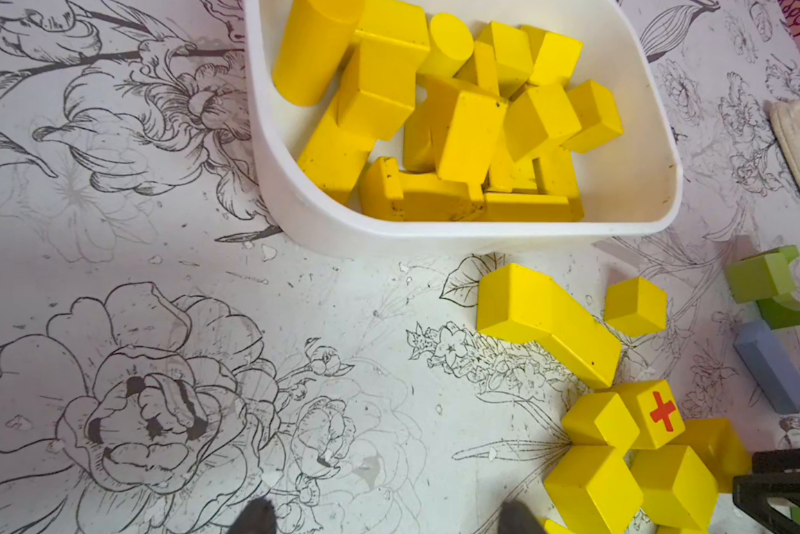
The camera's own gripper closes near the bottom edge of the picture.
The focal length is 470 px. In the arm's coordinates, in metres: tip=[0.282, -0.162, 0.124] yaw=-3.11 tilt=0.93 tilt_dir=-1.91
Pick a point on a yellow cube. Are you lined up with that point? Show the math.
Yellow cube: pixel (590, 485)
Spot straight below the gripper: (269, 494)
Gap right in the picture ≈ 0.146 m
Gap up in the picture ≈ 0.000 m
Picture right, in the arm's axes = (cos(yaw), sin(yaw)) = (cos(-3.11), sin(-3.11)) = (-1.000, -0.032)
Picture up, in the arm's axes = (-sin(yaw), cos(yaw)) = (0.032, -1.000)
Move = gap right × picture right + gap up × picture up = 0.146 × (-1.000, -0.032) + 0.000 × (0.032, -1.000) = (-0.146, -0.005) m
Goal = tip + move = (0.282, -0.162) + (-0.146, -0.005) = (0.136, -0.167) m
Length of the move = √((-0.146)² + (-0.005)²) = 0.146 m
Lined up (within 0.02 m)? 0.146 ≥ 0.02, so no
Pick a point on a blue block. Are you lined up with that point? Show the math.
Blue block: pixel (761, 350)
Spot straight below the gripper: (269, 494)
Gap right in the picture ≈ 0.345 m
Gap up in the picture ≈ 0.080 m
Picture right, in the arm's axes = (cos(yaw), sin(yaw)) = (cos(-3.11), sin(-3.11)) = (-1.000, -0.032)
Picture up, in the arm's axes = (-sin(yaw), cos(yaw)) = (0.032, -1.000)
Move = gap right × picture right + gap up × picture up = 0.345 × (-1.000, -0.032) + 0.080 × (0.032, -1.000) = (-0.342, -0.091) m
Goal = tip + move = (0.282, -0.162) + (-0.342, -0.091) = (-0.060, -0.253) m
Length of the move = √((-0.342)² + (-0.091)²) = 0.354 m
Lined up (within 0.02 m)? 0.354 ≥ 0.02, so no
